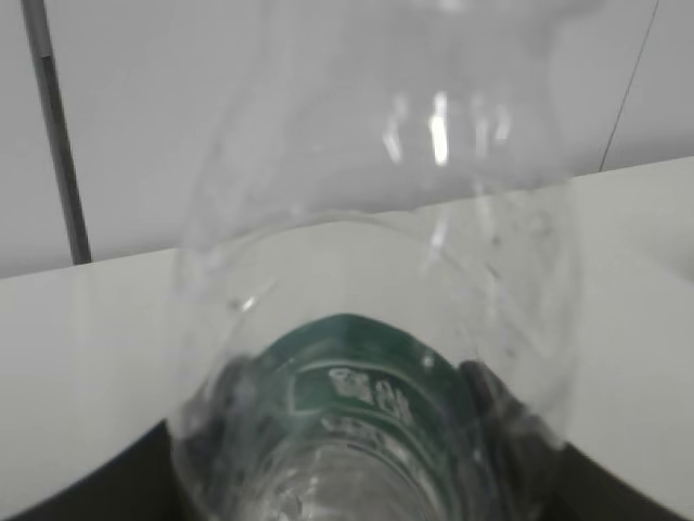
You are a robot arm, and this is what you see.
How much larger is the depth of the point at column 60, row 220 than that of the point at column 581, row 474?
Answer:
Approximately 18 cm.
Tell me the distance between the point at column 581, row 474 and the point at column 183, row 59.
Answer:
Approximately 23 cm.
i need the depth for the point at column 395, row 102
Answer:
Approximately 32 cm.
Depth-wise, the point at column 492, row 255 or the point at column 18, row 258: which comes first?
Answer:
The point at column 18, row 258.
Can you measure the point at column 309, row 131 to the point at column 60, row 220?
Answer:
Approximately 13 cm.
